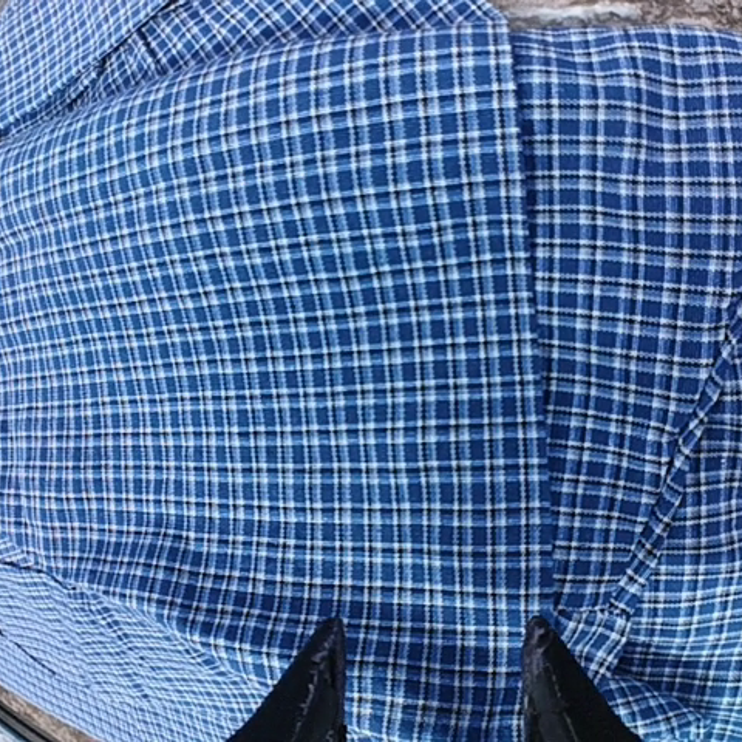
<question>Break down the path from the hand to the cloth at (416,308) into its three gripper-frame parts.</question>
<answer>4mm to the left, 51mm up and 46mm forward.</answer>
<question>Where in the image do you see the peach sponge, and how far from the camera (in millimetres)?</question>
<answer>No peach sponge in this image.</answer>
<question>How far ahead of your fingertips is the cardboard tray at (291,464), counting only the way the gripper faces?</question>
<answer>Not found.</answer>
